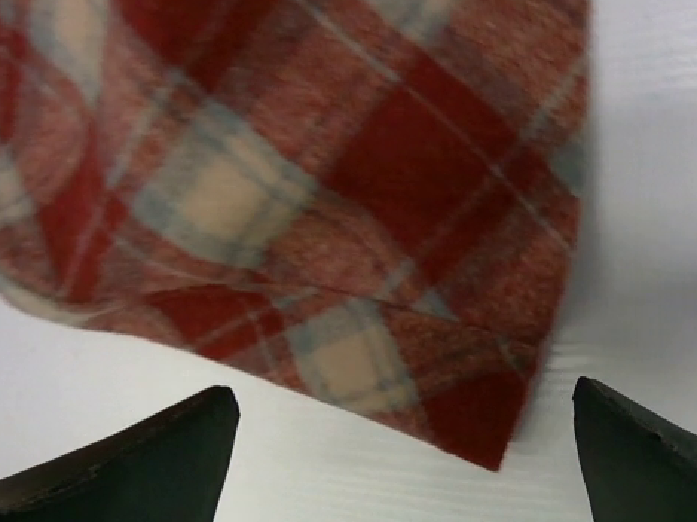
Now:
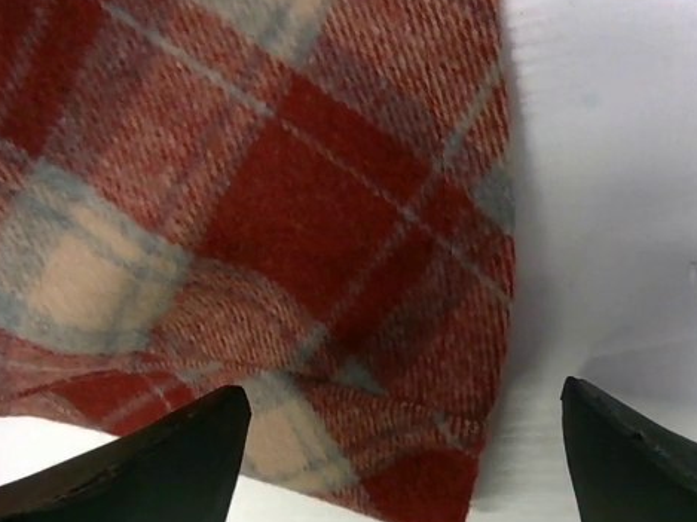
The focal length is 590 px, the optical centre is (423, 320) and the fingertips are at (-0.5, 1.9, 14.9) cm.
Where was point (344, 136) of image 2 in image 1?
[454, 103]
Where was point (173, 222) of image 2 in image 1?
[310, 155]
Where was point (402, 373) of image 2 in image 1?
[473, 304]
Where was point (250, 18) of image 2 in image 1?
[391, 7]
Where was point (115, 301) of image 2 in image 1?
[248, 216]
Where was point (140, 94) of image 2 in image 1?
[296, 55]
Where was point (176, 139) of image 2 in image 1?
[320, 92]
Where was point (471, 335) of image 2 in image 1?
[535, 275]
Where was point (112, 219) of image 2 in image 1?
[259, 149]
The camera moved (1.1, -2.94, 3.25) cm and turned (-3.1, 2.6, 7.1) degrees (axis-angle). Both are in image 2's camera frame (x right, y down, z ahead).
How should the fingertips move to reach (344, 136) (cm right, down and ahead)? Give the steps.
Match in image 1: (454, 103)
Lens distortion: small
With the camera's turn undone = (454, 103) rotated by (3.1, -2.6, -7.1) degrees = (398, 66)
Parallax in y = 66 − 136 = -70 px
Pixels from centre = 66 − 320 = -254 px
Depth = (focal length × move down − pixels from centre × move ahead) / parallax = (590 × (-2.94) − (-254) × 3.25) / (-70) = (-1734.6 − (-825.5)) / (-70) = -909.1 / (-70) = 13.0 cm
Right of the camera = (x − centre x) × depth / focal length = (344 − 423) × 13.0 / 590 = -1.7 cm
Down from the camera = (y − centre y) × depth / focal length = (136 − 320) × 13.0 / 590 = -4.1 cm
From the fingertips = (right, down, depth) − fingertips = (-1.7, -4.1, 13.0) − (-0.5, 1.9, 14.9) = (-1.2, -6.0, -1.9) cm
Between the fingers? no
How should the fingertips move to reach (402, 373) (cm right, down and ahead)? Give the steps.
Match in image 1: (473, 304)
Lens distortion: small
With the camera's turn undone = (473, 304) rotated by (3.1, -2.6, -7.1) degrees = (442, 268)
Parallax in y = 268 − 373 = -105 px
Pixels from centre = 268 − 320 = -52 px
Depth = (focal length × move down − pixels from centre × move ahead) / parallax = (590 × (-2.94) − (-52) × 3.25) / (-105) = (-1734.6 − (-169)) / (-105) = -1565.6 / (-105) = 14.9 cm
Right of the camera = (x − centre x) × depth / focal length = (402 − 423) × 14.9 / 590 = -0.5 cm
Down from the camera = (y − centre y) × depth / focal length = (373 − 320) × 14.9 / 590 = 1.3 cm
From the fingertips = (right, down, depth) − fingertips = (-0.5, 1.3, 14.9) − (-0.5, 1.9, 14.9) = (0.0, -0.6, 0.0) cm
Between the fingers? yes
